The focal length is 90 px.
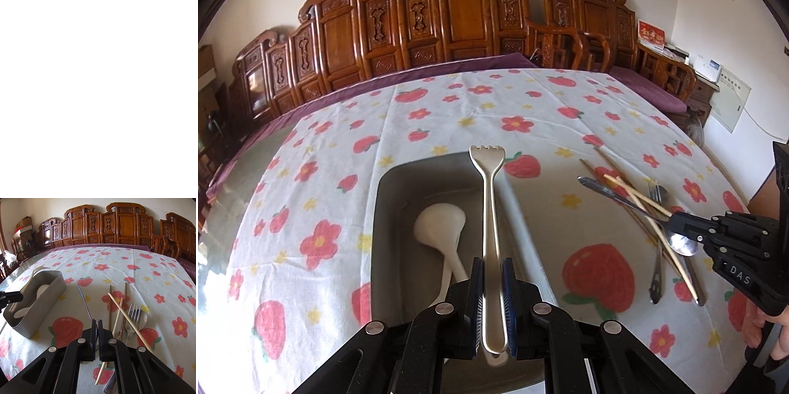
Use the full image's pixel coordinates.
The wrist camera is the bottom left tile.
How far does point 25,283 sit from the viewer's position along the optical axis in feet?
1.163

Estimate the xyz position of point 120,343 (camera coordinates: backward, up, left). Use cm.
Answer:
(-7.4, -4.3, -2.0)

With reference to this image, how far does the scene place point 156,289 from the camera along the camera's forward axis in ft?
0.789

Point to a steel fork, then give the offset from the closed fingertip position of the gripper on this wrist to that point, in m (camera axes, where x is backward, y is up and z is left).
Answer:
(134, 312), offset (-0.049, 0.008, -0.075)

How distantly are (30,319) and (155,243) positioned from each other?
3.683ft

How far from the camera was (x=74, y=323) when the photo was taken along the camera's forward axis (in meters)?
0.189

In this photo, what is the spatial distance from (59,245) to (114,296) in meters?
1.594

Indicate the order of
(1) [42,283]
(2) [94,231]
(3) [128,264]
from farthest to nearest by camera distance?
(2) [94,231], (3) [128,264], (1) [42,283]

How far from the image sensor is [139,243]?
969 millimetres

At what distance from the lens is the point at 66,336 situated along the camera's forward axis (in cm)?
16.7

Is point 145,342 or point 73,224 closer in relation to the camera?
point 145,342

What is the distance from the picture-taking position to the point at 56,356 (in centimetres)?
5.8

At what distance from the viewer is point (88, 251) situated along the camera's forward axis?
54.4 cm

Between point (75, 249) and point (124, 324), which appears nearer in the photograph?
point (124, 324)

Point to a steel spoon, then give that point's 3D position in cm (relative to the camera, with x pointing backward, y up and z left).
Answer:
(84, 301), at (-23.4, -1.3, 3.5)

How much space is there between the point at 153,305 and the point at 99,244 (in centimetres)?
111.4

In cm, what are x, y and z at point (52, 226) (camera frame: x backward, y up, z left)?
(-118.3, 128.3, 82.6)

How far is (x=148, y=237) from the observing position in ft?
2.853

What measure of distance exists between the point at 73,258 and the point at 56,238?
1309 millimetres

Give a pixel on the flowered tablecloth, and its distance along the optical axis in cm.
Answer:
(127,258), 40.8 cm
